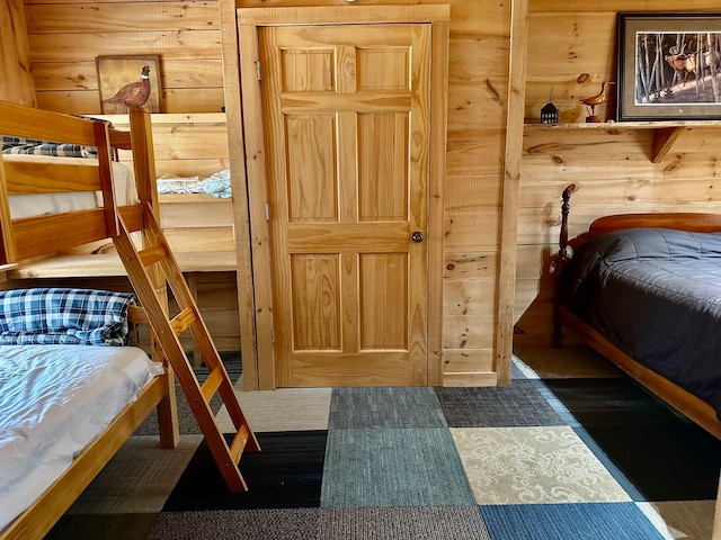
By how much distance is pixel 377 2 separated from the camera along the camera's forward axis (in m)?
2.48

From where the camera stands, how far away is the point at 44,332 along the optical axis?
224cm

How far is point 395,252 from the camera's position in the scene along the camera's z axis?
2725 millimetres

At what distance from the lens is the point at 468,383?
2.88 m

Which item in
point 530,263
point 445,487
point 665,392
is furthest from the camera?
point 530,263

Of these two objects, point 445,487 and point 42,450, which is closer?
point 42,450

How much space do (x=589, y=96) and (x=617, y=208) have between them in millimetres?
773

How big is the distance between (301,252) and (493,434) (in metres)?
1.35

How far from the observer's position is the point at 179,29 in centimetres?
323

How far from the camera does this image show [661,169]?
3307mm

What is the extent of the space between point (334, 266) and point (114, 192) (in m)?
1.26

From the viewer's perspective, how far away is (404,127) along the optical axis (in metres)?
2.60

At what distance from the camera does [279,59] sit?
2523 mm

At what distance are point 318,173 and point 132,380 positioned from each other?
1372 mm

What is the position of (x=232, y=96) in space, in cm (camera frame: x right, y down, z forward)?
(-66, -89, 254)

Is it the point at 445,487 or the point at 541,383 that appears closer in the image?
the point at 445,487

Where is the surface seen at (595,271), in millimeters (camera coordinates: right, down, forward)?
(1433, 10, 3018)

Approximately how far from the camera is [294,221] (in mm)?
2695

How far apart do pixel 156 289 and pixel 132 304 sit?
0.24m

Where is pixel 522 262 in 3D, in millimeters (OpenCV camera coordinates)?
(1118, -51, 3420)

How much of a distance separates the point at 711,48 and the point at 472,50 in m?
1.72

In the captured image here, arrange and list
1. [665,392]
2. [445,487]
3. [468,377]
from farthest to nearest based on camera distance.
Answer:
[468,377], [665,392], [445,487]

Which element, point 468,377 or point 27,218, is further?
point 468,377
